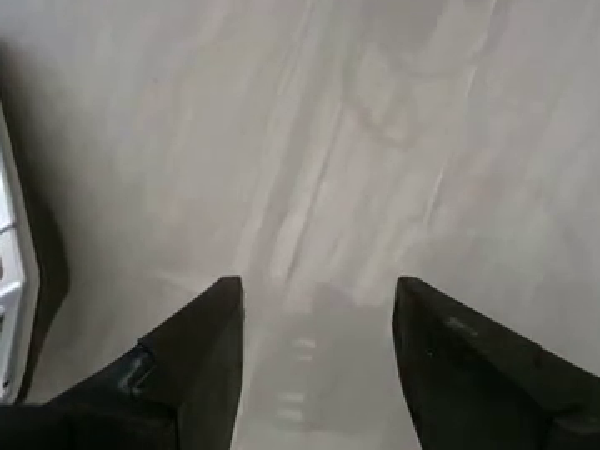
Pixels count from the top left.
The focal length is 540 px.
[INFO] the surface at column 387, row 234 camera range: 14.2 centimetres.
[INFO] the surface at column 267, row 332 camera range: 14.7 centimetres.
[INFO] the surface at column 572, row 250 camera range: 13.2 centimetres.
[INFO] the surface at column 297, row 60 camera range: 15.3 centimetres.
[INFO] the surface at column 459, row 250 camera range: 13.8 centimetres.
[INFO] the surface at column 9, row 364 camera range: 12.0 centimetres.
